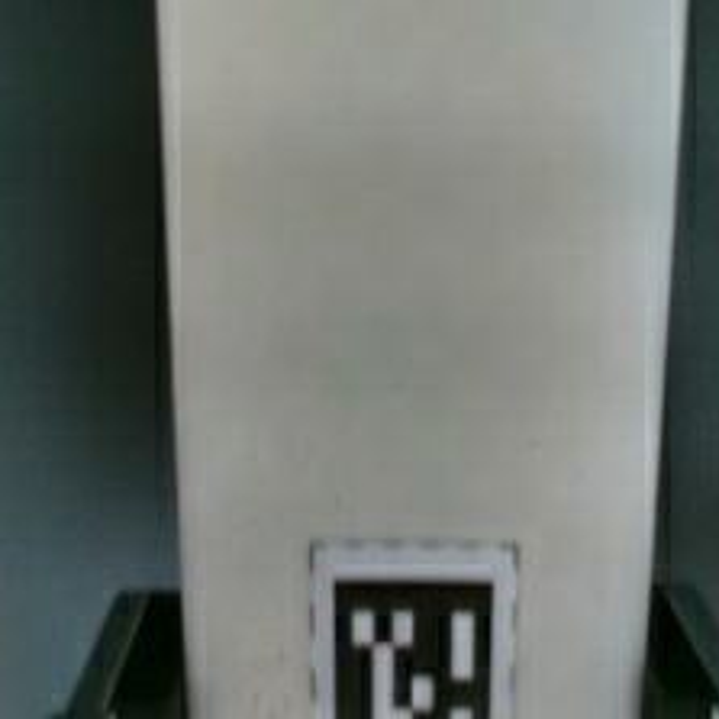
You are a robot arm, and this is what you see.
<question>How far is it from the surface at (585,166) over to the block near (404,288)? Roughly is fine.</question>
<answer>roughly 2 cm</answer>
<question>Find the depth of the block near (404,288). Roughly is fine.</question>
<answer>roughly 6 cm</answer>
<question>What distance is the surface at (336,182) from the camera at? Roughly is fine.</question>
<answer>roughly 6 cm</answer>
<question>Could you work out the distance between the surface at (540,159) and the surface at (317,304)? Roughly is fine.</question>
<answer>roughly 3 cm</answer>
